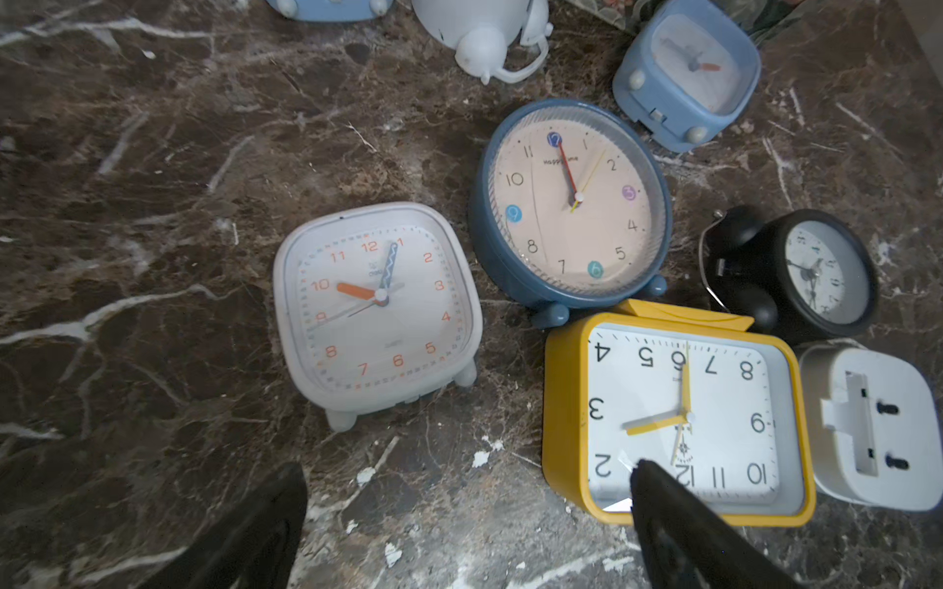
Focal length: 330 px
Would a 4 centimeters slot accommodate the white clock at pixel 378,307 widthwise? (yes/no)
No

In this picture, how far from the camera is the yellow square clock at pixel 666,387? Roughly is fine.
19 centimeters

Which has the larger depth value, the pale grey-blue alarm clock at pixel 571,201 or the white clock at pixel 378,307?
The pale grey-blue alarm clock

